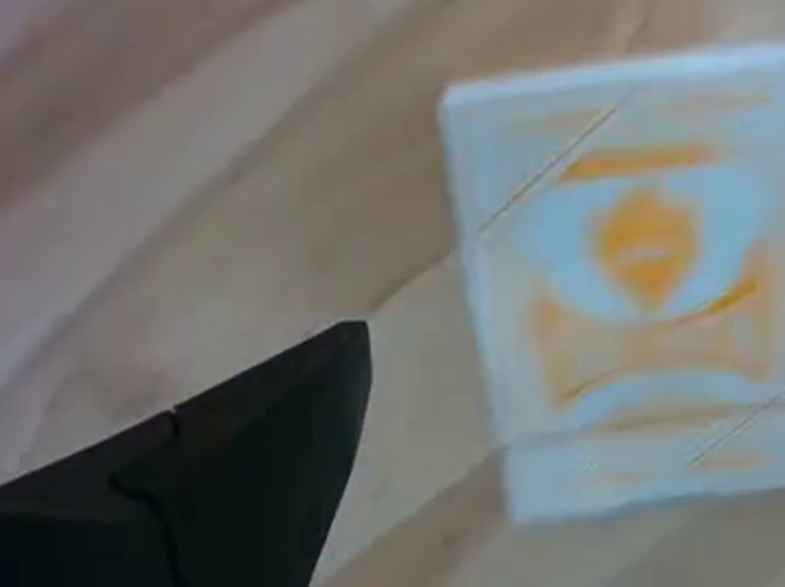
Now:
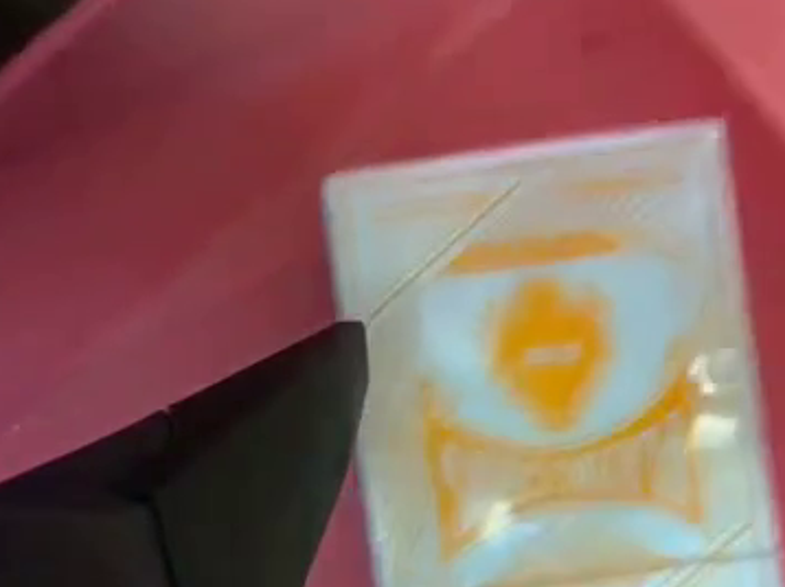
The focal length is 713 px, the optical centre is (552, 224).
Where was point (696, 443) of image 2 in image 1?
moved
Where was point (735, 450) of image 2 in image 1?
moved
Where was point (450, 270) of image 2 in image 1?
moved
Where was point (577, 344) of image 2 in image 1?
moved
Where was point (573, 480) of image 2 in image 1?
moved
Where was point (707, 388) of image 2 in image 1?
moved
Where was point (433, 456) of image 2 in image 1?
moved
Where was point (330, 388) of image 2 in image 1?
on the gripper
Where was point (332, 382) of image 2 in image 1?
on the gripper
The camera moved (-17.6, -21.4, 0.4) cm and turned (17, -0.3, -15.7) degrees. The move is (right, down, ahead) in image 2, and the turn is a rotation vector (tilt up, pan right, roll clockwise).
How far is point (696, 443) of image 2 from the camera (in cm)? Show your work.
In image 1: it moved, so can't triangulate
Depth ≈ 11.4 cm
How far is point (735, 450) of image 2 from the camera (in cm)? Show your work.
In image 1: it moved, so can't triangulate
Depth ≈ 11.4 cm
